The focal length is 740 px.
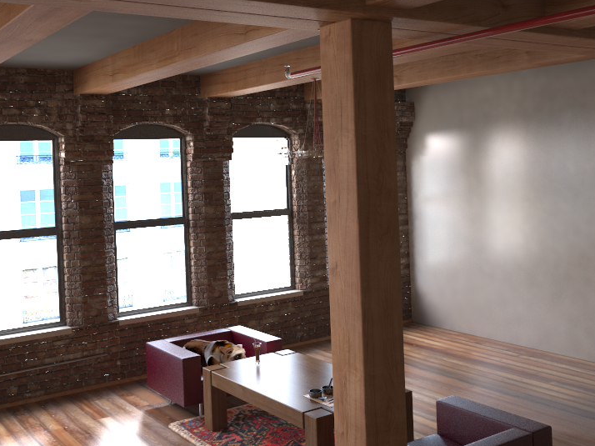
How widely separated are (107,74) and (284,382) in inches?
129

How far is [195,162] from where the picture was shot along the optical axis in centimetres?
869

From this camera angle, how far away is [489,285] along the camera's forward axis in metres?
9.36

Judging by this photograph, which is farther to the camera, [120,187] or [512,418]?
[120,187]

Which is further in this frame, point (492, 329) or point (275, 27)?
point (492, 329)

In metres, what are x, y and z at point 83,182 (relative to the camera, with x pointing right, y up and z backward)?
(-2.27, 0.44, -7.94)

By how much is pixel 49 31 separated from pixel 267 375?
3.39 metres

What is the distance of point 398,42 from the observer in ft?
18.7

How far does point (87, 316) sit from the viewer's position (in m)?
8.04

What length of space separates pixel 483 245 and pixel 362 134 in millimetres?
5866

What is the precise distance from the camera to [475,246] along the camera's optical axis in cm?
950

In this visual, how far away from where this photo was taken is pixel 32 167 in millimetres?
7833

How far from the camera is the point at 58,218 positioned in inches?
314

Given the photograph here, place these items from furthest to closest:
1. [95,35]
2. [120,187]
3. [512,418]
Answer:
[120,187] → [95,35] → [512,418]

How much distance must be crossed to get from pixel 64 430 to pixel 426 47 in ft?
15.6

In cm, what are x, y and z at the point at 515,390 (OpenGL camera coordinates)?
(215, -165, -734)

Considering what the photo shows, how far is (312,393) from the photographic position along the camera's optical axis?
5.65 m

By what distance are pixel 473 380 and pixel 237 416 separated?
2.51 metres

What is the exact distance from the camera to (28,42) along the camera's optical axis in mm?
4522

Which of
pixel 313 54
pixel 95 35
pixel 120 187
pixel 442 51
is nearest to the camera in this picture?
pixel 442 51

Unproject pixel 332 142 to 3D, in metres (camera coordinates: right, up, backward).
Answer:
(0.19, 0.44, -4.07)

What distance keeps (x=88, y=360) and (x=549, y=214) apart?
17.7ft

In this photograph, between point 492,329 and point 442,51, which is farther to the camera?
point 492,329
